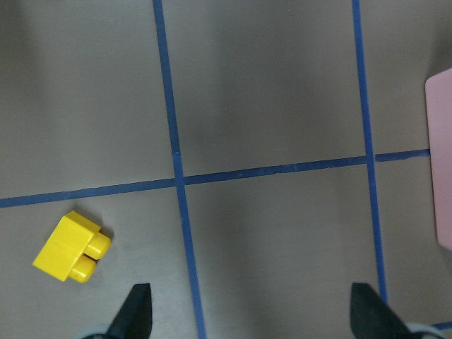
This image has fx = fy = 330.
TCP to the yellow block along tool axis ... 7.3 inches
the yellow block left or right of hand ... Left
